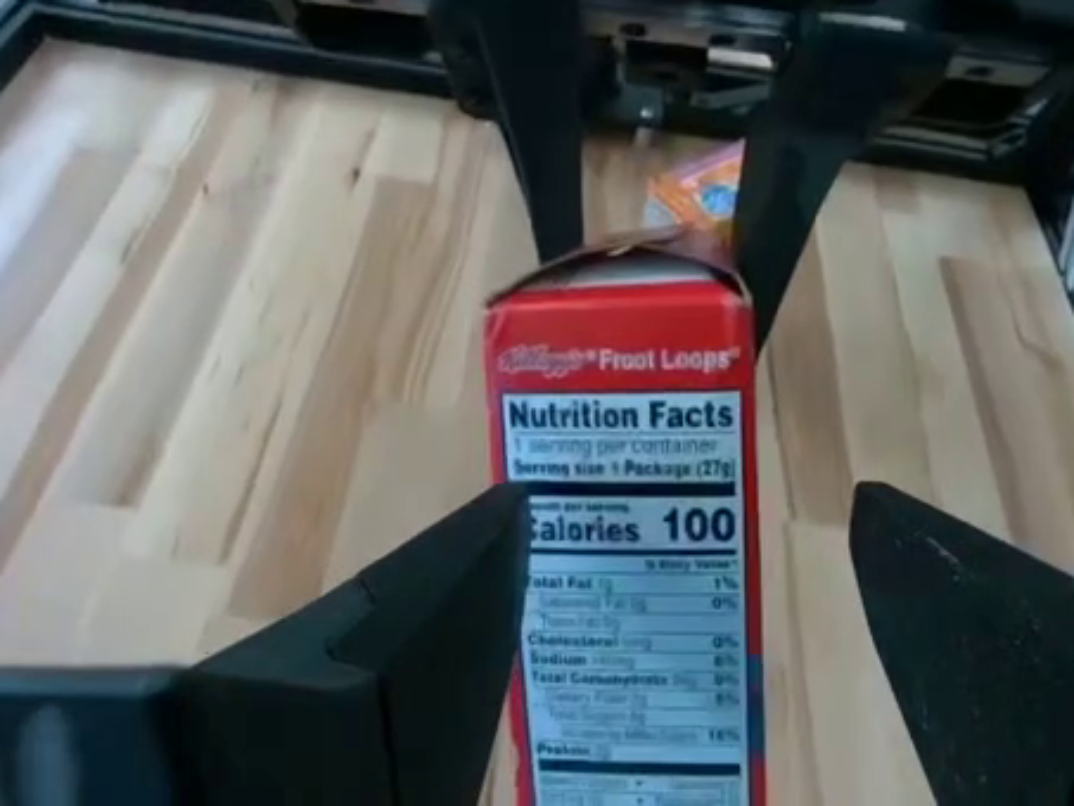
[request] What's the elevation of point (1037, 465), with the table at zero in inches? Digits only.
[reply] 0.0
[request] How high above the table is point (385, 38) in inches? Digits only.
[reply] 9.5
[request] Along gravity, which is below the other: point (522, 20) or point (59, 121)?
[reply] point (59, 121)
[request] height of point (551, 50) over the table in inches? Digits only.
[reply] 10.8
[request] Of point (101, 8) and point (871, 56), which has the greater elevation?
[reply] point (871, 56)
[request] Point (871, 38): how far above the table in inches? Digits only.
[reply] 11.2
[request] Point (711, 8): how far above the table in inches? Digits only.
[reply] 10.7
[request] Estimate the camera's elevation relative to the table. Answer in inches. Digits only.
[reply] 14.2
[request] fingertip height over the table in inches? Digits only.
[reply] 10.3
